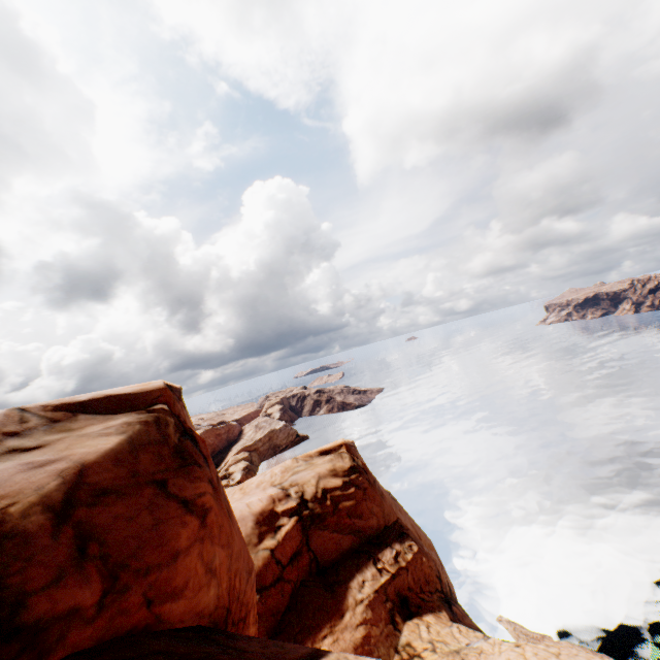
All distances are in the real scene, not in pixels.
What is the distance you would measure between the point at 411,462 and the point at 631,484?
3260cm

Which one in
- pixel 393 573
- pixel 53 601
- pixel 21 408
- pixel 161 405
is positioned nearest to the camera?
pixel 53 601

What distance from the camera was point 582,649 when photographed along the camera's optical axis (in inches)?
984

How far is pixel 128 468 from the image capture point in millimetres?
6812

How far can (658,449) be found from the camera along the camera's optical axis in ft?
154

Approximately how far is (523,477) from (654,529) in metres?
16.0

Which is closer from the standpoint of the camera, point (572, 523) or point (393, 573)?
point (393, 573)

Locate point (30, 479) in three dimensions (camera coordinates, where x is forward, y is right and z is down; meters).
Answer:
(5.72, -5.19, 2.58)

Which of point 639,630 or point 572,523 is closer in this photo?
point 639,630

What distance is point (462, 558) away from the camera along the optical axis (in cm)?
3728

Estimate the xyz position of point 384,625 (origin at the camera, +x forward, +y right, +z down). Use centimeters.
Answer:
(1547, 254, 1385)

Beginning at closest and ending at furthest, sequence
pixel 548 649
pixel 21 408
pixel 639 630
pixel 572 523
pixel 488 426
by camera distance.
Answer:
pixel 21 408, pixel 548 649, pixel 639 630, pixel 572 523, pixel 488 426

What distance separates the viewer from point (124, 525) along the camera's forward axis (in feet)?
19.2

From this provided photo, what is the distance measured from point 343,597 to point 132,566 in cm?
1496

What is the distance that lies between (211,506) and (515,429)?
7321cm

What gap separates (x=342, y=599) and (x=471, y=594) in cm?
2457

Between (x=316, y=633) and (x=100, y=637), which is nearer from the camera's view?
(x=100, y=637)

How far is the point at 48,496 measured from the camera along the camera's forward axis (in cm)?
552

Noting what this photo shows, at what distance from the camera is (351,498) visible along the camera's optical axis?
70.1ft

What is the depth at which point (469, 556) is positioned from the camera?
3728 cm

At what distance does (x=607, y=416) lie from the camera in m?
60.9

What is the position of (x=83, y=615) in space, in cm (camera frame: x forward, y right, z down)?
(464, -348, 401)

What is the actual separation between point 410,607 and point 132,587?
16971mm
